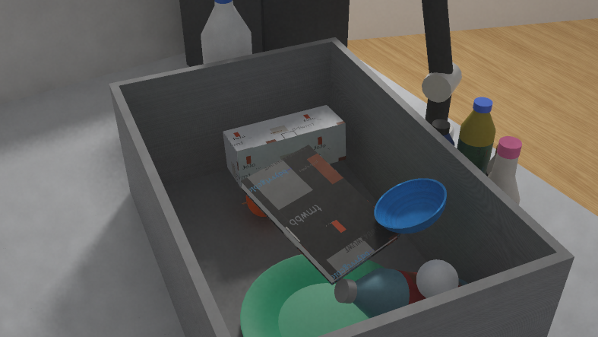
Judging from the image, how far is point (532, 329) from the bowl seen at (411, 205) in metres? 0.218 meters
does the camera sit more than 2.9 meters from point (218, 160) no
Determine whether point (367, 110) is located at a distance greater than 0.49 meters from the camera. yes
Determine the distance from the ball seen at (436, 278) to the book seen at (318, 212). (in metres) 0.172 meters
